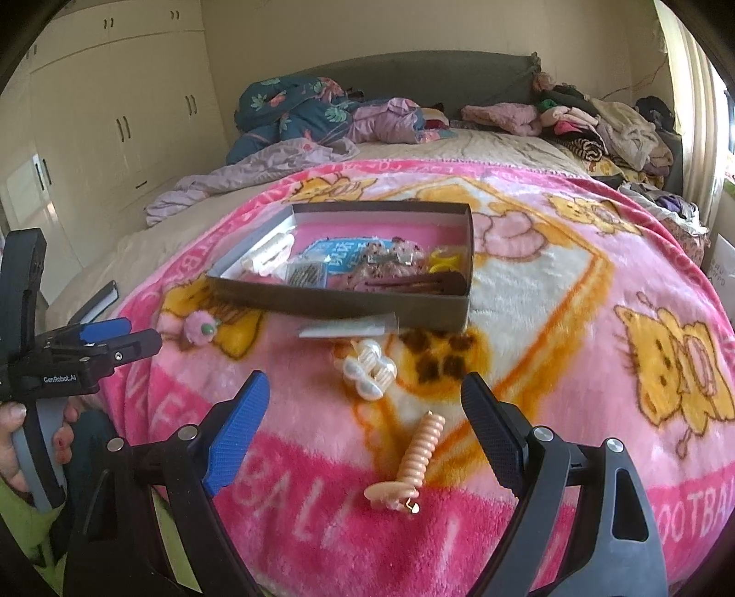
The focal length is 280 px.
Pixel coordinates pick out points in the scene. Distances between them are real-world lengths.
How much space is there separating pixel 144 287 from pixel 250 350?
0.342 meters

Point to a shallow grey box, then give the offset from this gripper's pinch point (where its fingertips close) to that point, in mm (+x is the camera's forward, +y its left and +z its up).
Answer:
(340, 301), offset (126, 23, 37)

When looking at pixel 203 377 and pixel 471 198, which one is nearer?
pixel 203 377

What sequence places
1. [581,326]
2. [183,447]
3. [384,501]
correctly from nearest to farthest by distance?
[183,447]
[384,501]
[581,326]

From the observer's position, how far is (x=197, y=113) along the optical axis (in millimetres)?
1912

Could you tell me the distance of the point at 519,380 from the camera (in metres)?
0.196

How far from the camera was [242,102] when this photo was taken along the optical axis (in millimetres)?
1130

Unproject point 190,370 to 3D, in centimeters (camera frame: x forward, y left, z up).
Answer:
(25.4, 18.6, -7.3)

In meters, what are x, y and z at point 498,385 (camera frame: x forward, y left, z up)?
(0.198, -0.105, -0.066)

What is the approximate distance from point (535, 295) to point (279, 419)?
27.6 cm

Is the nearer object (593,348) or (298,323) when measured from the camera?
(593,348)

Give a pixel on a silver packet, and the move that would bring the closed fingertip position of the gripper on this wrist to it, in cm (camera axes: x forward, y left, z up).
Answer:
(347, 329), offset (9.6, 1.5, 1.5)

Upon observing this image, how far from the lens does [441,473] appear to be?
6.26 inches

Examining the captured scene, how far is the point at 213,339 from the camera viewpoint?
0.928 feet

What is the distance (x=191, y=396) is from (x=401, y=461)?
207 mm

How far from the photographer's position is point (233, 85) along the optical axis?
1956 mm

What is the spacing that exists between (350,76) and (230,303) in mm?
2158

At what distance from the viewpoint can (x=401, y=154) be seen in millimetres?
923

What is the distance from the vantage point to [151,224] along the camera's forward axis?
2.792 ft

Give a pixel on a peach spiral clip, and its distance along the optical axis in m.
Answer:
(416, 462), 0.159 m
